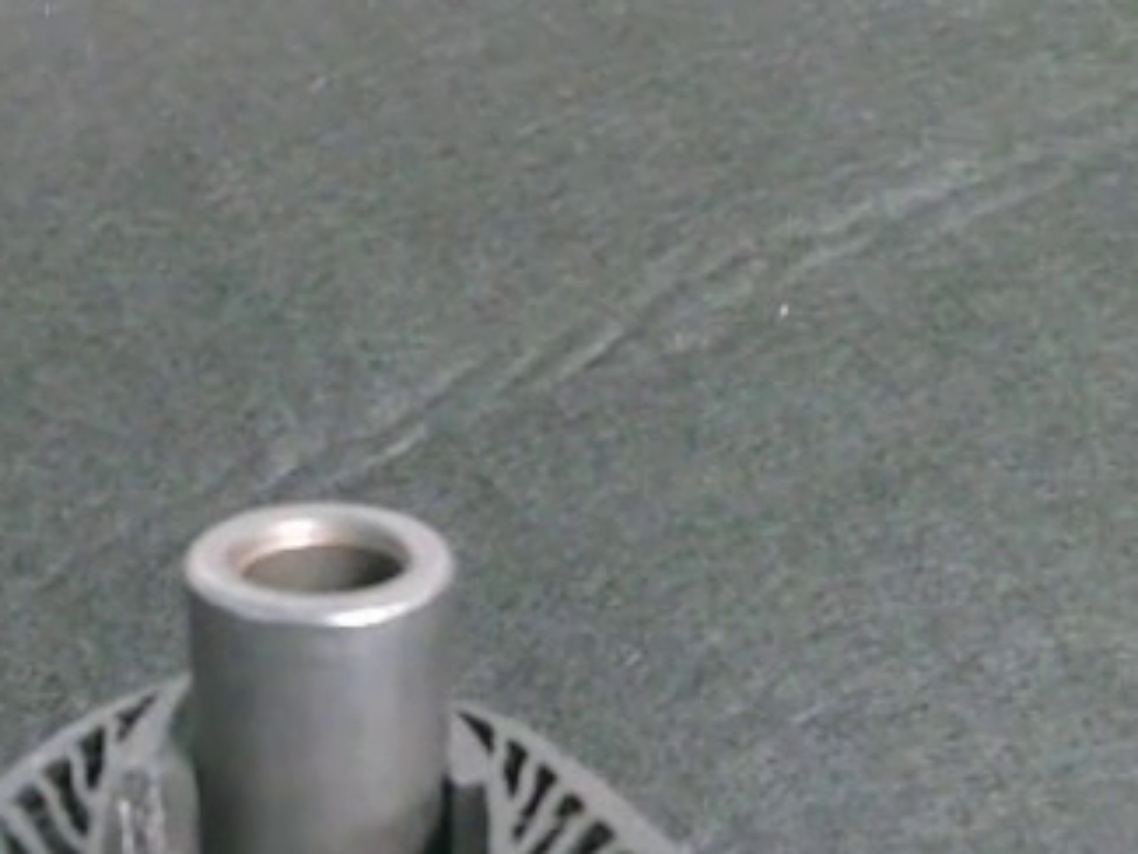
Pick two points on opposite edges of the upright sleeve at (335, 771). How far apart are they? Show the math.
Physical size: about 1.9 cm
Edges: (194, 771), (446, 771)
Apparent size = 446 - 194 = 252 px
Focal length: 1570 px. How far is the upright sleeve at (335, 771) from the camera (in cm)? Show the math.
Distance = focal length * physical size / apparent size = 1570 * 1.9 / 252 = 11.8 cm
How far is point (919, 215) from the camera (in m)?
0.295
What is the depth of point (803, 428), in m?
0.271
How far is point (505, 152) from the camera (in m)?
0.309
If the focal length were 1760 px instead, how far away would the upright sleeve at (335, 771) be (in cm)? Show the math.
Distance = focal length * physical size / apparent size = 1760 * 1.9 / 252 = 13.3 cm
